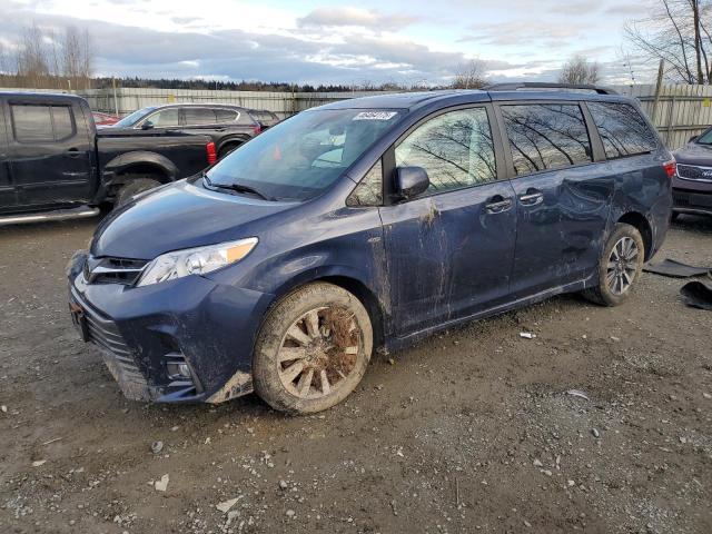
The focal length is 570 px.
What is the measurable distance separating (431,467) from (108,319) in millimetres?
1787

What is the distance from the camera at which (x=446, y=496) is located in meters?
2.63

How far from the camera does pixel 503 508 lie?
8.41 feet

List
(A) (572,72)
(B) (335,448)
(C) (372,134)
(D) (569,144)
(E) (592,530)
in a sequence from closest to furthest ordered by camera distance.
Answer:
(E) (592,530) < (B) (335,448) < (C) (372,134) < (D) (569,144) < (A) (572,72)

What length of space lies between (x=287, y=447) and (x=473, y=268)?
5.42 ft

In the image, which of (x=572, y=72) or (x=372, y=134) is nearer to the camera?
(x=372, y=134)

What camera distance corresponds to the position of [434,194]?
3561 mm

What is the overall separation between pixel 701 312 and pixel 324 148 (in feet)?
12.1

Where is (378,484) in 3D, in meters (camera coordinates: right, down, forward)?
(0.11, 1.03, 2.71)

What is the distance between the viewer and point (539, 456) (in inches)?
115

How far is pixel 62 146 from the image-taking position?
7.43 metres

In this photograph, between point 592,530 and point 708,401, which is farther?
point 708,401

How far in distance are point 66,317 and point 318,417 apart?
267 cm

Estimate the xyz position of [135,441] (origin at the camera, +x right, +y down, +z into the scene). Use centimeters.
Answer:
(-118, 93, 305)

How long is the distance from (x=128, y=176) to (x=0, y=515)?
247 inches

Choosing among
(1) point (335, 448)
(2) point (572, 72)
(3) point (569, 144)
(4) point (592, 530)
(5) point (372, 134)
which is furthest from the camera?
(2) point (572, 72)

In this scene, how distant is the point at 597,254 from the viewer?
464 cm

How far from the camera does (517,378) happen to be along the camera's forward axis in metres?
3.75

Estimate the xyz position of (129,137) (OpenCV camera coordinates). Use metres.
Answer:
(-3.16, -1.81, 7.99)

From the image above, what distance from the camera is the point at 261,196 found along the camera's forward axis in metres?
3.42

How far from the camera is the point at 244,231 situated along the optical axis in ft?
9.73

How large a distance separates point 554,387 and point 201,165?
6.57 m

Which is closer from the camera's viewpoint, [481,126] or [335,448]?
[335,448]
